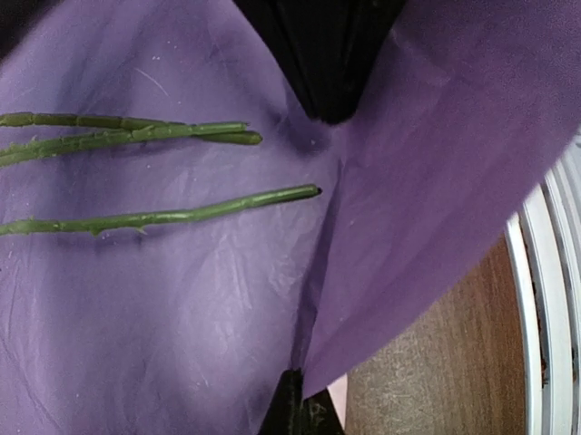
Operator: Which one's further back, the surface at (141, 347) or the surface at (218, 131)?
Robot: The surface at (218, 131)
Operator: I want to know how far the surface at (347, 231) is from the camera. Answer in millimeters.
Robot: Roughly 121 millimetres
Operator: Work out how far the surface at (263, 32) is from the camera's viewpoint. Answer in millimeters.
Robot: Roughly 85 millimetres
